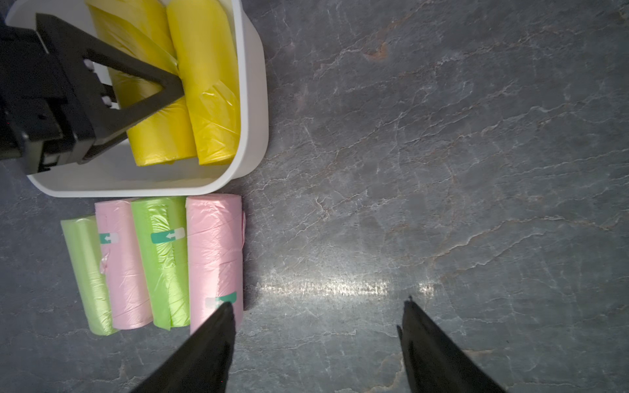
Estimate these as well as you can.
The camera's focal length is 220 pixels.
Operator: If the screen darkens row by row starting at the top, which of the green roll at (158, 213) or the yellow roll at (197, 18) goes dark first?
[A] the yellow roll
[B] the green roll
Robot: A
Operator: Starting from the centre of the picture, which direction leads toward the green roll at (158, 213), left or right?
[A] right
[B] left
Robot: B
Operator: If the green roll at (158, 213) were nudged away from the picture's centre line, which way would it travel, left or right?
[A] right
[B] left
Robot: B
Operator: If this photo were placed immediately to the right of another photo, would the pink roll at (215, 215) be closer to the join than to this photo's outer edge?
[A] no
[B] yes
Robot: B
